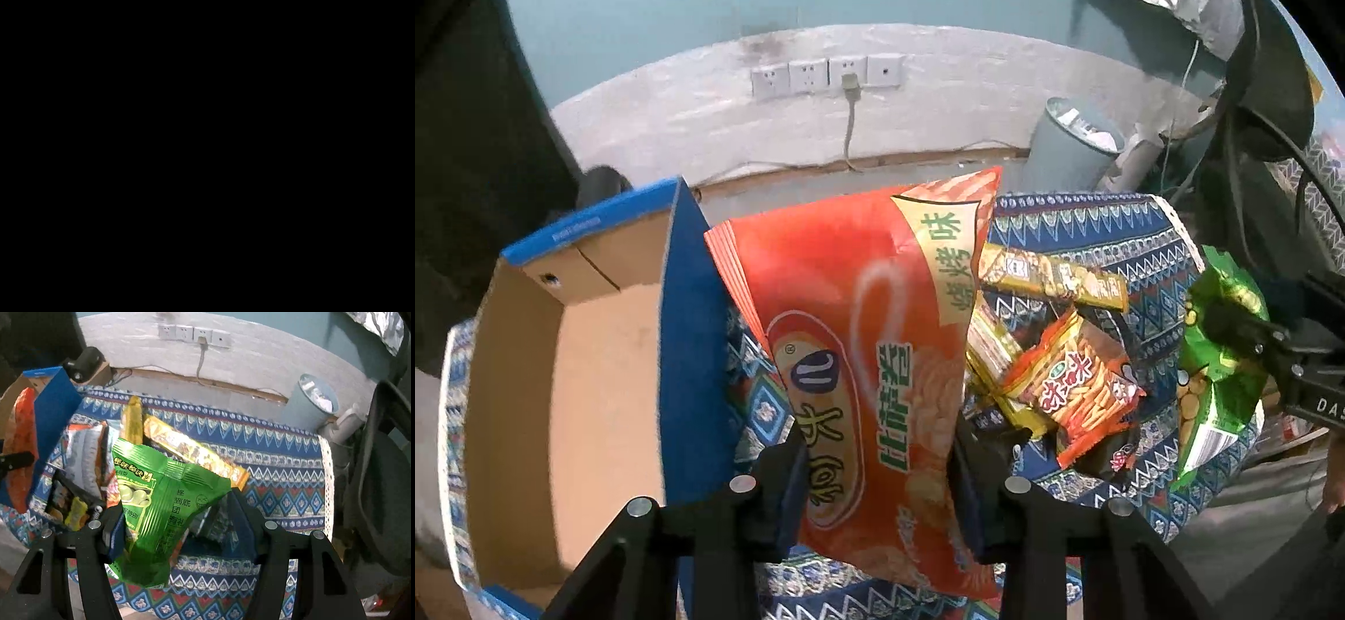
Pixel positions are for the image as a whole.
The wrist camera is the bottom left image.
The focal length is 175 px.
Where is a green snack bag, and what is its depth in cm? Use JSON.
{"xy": [162, 490], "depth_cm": 9.1}
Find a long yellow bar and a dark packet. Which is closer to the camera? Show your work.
Long yellow bar: pixel (196, 456), depth ≈ 29.4 cm
Dark packet: pixel (68, 504), depth ≈ 21.6 cm
Comparison: 21.6 < 29.4
Closer to the camera: dark packet
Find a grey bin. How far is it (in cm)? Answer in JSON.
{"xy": [315, 400], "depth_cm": 55.5}
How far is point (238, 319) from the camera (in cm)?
57.3
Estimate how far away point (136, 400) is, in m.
0.322
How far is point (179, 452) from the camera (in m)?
0.298
